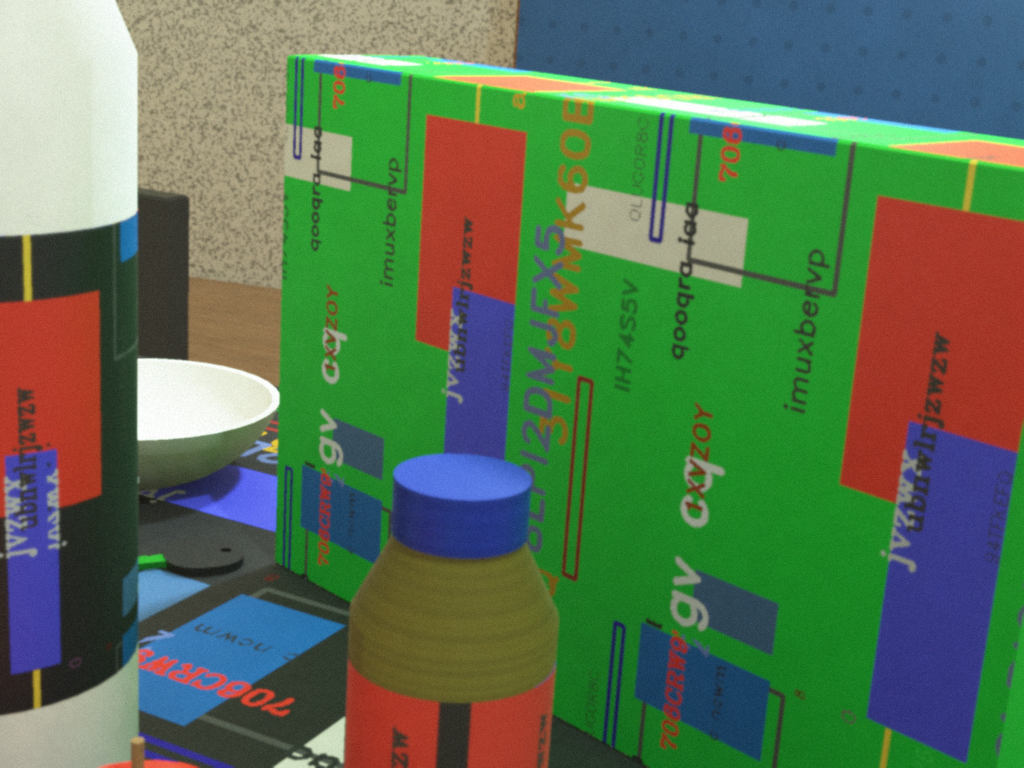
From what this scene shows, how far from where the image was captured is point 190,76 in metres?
3.972

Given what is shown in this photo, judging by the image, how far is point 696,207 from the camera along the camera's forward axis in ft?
1.222

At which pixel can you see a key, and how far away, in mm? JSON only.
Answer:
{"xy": [197, 557], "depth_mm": 525}

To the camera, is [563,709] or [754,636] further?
[563,709]

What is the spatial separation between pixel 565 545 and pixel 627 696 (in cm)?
4.5

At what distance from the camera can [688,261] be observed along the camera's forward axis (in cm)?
37.7

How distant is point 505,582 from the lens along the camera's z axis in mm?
317

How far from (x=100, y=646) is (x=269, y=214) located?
372.2cm

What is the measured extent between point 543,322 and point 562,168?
0.143ft

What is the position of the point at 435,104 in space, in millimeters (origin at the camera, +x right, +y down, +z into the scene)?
(-22, -82, 437)

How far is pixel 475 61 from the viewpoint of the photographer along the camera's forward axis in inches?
146.62

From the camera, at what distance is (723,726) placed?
0.391 metres

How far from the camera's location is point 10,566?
1.085 feet

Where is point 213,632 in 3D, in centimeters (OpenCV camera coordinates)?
(-9.5, 7.9, 47.7)

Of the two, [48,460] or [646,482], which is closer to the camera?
[48,460]

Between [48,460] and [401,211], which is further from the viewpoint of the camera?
[401,211]

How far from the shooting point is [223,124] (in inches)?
156.54

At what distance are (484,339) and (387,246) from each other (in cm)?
5.0
